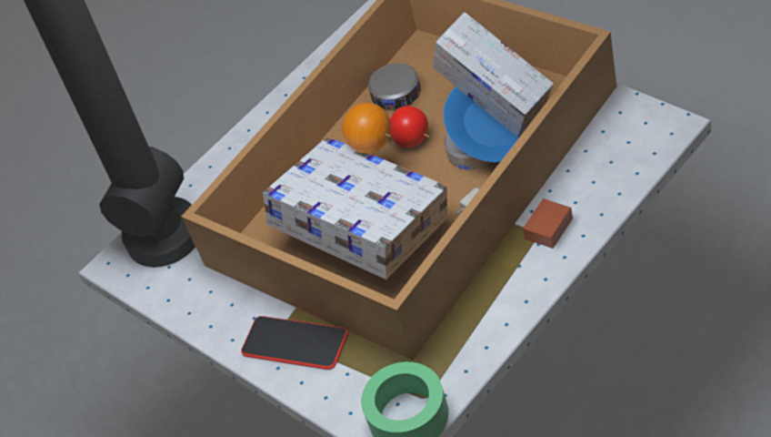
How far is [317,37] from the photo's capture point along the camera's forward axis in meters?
3.567

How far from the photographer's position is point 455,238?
6.715 ft

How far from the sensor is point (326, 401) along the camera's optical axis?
6.711ft

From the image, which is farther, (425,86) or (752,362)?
(752,362)

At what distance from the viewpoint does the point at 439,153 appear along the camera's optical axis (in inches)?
91.10

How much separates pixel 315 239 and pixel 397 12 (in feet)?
1.665

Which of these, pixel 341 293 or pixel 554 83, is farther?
pixel 554 83

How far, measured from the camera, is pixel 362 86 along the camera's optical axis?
2.437 metres

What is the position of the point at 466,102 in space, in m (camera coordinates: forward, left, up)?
(2.274, -0.128, 0.182)

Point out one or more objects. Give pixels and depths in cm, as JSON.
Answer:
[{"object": "can", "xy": [394, 86], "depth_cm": 238.5}]

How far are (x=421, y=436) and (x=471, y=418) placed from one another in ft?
2.685

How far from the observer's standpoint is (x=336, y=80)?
2369mm

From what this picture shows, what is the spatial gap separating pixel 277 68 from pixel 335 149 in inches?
52.59

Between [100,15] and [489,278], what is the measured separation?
2.002 metres

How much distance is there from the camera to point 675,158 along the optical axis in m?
2.210

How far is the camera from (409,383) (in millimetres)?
2008

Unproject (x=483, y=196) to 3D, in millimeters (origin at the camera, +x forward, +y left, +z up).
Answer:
(2077, -141, 32)
